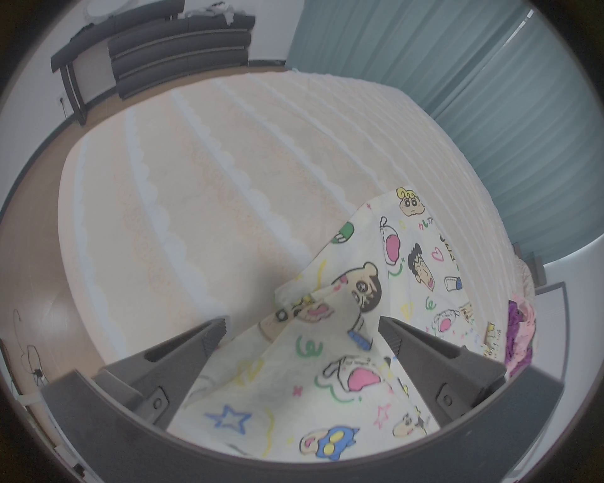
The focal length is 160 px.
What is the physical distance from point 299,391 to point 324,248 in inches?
4.41

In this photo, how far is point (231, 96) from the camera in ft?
0.608

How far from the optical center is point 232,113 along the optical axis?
17.0 centimetres

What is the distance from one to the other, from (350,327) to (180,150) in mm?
227

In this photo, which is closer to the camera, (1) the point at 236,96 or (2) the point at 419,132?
(1) the point at 236,96

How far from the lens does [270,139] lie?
0.169 metres

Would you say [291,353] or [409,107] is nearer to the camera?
[291,353]

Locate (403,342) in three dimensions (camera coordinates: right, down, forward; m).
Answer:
(0.050, 0.049, 0.063)

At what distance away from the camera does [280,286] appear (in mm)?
117

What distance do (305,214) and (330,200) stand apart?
0.110 ft

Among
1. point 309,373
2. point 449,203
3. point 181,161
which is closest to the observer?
point 309,373

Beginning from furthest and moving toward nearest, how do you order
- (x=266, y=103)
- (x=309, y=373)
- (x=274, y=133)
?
1. (x=266, y=103)
2. (x=274, y=133)
3. (x=309, y=373)

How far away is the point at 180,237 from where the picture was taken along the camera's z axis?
10.5 centimetres

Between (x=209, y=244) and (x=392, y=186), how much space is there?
23.2 cm

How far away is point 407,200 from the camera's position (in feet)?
0.648

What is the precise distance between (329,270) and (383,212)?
0.325 ft

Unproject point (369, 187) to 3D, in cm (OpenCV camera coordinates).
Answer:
(8.5, -6.7, 18.9)

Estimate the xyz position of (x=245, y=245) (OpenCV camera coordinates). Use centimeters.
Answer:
(-4.2, 0.3, 12.0)

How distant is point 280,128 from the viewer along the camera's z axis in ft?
0.597

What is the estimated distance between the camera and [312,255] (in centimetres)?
13.4

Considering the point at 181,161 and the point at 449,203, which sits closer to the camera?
the point at 181,161

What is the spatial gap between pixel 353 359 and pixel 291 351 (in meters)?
0.051

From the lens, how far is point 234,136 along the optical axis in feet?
0.512
